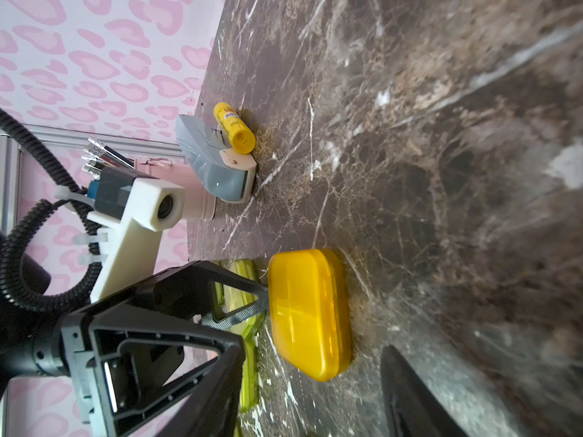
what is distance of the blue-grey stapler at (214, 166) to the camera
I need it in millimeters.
243 millimeters

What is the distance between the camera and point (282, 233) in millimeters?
218 millimeters

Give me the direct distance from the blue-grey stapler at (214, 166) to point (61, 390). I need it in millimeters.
790 millimeters

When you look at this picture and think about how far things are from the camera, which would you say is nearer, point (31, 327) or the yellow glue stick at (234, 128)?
point (31, 327)

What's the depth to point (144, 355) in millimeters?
156 millimeters

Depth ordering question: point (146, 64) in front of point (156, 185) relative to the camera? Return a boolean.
false

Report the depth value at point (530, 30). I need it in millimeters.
70 millimeters

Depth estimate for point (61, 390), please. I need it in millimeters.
655 millimeters

